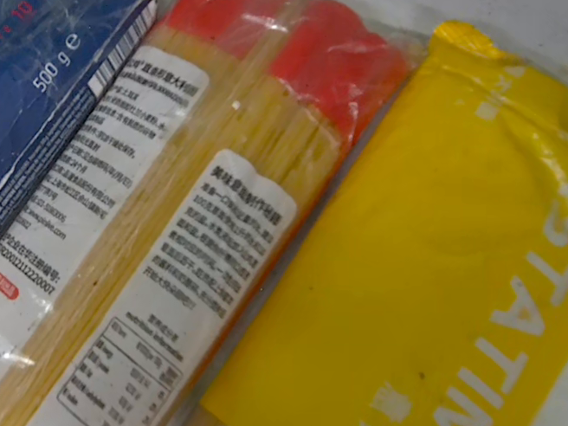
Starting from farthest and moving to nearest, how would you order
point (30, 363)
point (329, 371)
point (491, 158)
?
point (491, 158)
point (329, 371)
point (30, 363)

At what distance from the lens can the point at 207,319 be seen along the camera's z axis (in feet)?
0.616

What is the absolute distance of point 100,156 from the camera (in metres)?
0.194

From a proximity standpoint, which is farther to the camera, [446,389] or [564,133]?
[564,133]

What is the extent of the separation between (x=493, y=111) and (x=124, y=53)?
0.120m

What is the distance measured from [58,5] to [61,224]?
7.4cm

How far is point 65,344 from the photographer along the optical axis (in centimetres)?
17.6

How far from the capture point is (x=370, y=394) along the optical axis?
0.192 meters

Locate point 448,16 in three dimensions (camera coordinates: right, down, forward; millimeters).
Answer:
(57, -71, 262)

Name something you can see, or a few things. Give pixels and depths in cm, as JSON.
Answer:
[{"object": "red-ended bag", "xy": [96, 299], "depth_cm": 18.1}]

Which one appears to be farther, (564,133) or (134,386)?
(564,133)

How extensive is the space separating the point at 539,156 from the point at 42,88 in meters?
0.158

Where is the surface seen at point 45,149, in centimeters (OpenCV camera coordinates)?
(-8.2, -2.1, 19.4)

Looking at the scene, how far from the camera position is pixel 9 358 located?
0.563 ft

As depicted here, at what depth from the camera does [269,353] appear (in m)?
0.194

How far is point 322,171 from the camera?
0.691 ft

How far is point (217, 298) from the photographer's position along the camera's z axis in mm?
189
